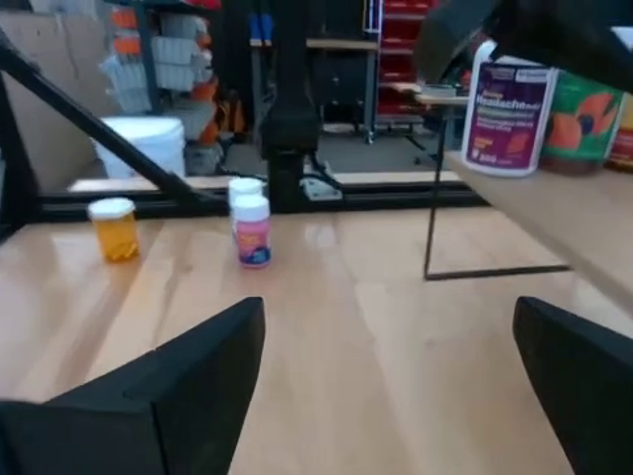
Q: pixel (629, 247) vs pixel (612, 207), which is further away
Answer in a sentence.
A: Pixel (612, 207), it's more distant.
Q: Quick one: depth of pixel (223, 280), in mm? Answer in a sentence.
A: It's about 479mm away.
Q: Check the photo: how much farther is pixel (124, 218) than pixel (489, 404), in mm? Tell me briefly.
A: by 183mm
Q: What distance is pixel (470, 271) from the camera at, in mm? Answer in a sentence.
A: Its depth is about 488mm.
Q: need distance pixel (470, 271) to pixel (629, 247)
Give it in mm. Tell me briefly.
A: About 258mm.
